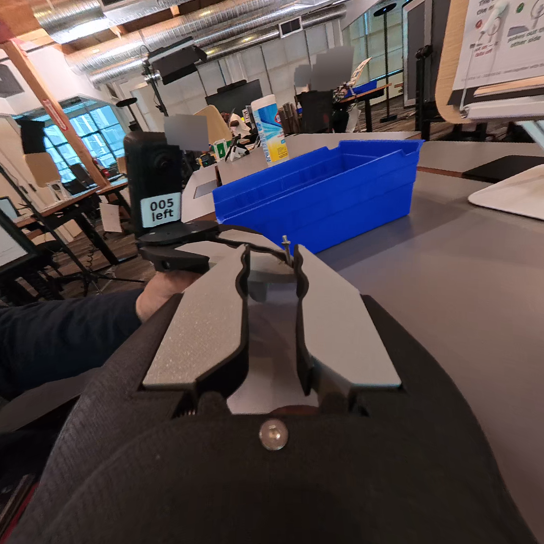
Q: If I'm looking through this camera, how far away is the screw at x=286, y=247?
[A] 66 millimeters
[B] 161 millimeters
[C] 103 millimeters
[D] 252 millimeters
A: B
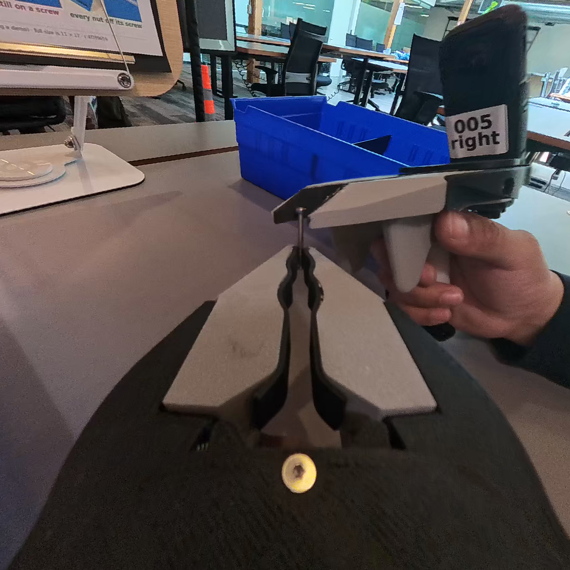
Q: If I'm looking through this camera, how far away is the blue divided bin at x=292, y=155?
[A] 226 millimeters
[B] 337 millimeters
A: B
